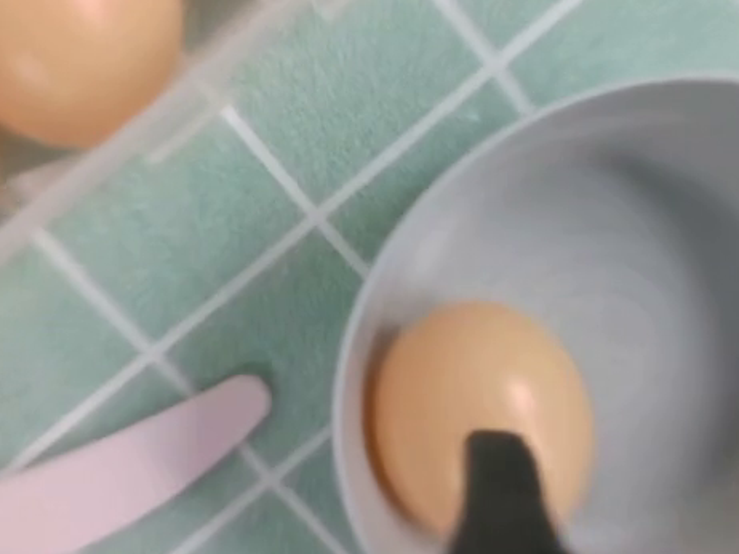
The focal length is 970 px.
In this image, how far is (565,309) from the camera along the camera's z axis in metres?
0.222

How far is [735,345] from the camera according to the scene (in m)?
0.222

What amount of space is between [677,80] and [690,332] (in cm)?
7.9

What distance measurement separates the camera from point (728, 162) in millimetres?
197

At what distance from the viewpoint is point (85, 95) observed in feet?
0.563

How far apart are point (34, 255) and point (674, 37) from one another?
148 mm

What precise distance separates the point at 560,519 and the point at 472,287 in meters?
0.055

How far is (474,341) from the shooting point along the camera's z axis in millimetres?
185

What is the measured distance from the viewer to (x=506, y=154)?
0.188 metres

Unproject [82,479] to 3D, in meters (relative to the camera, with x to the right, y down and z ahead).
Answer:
(-0.066, 0.047, 0.226)

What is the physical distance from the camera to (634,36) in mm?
213

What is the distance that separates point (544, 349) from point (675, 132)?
0.050 meters

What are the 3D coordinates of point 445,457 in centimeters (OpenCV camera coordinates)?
(1.4, 3.4, 18.5)

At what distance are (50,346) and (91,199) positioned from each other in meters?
0.036

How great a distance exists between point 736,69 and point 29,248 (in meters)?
0.161

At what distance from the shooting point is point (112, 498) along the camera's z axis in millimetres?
227

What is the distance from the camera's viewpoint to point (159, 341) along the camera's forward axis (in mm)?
223

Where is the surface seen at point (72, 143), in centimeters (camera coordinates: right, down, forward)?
(-5.4, -2.4, 18.1)
